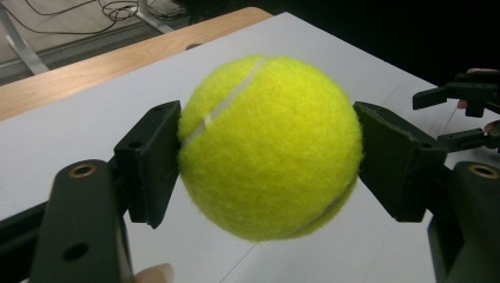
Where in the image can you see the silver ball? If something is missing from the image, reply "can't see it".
can't see it
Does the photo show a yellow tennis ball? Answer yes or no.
Yes
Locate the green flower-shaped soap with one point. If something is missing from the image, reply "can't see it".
can't see it
